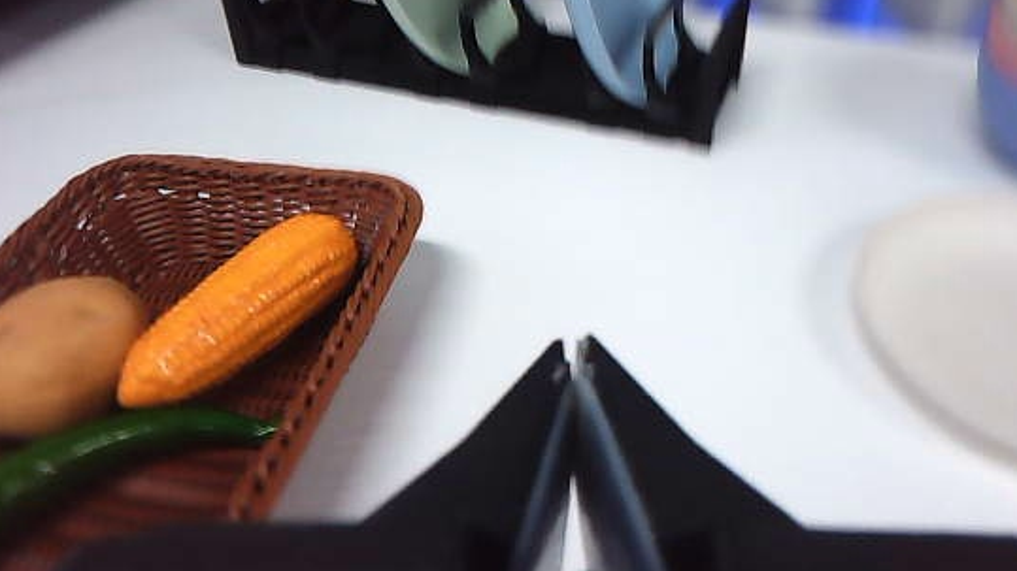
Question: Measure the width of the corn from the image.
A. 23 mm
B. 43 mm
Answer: B

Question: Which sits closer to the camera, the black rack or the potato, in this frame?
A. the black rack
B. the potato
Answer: B

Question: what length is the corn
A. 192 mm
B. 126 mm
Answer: B

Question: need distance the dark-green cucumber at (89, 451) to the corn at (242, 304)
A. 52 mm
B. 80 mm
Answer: B

